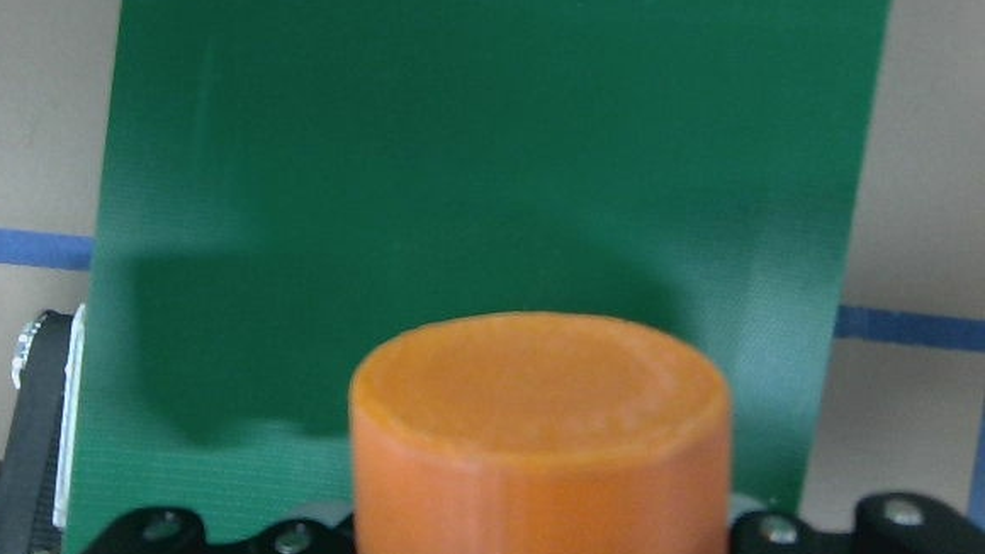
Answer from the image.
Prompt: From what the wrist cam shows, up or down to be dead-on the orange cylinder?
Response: Up

